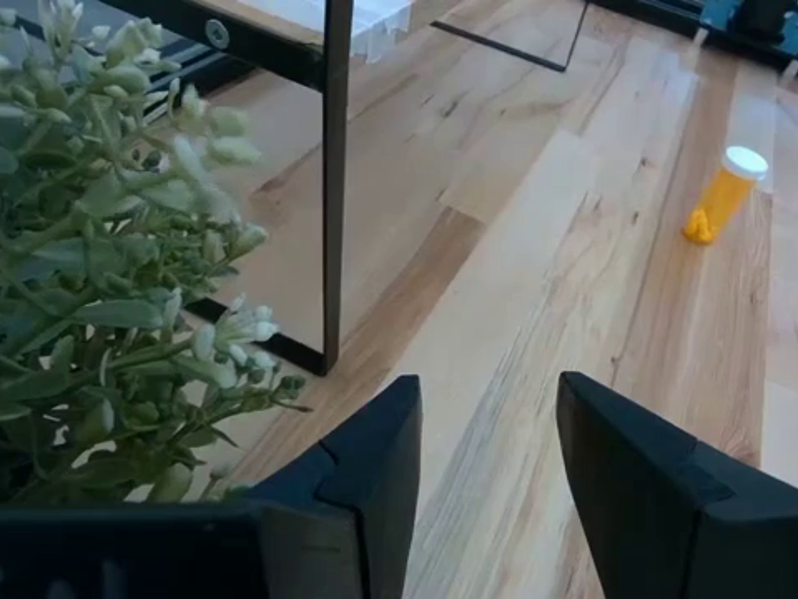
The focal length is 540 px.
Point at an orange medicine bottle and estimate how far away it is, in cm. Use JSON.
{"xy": [742, 168], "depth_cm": 31.9}
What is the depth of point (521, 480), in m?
0.23
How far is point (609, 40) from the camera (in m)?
0.58
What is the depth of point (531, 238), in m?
0.34
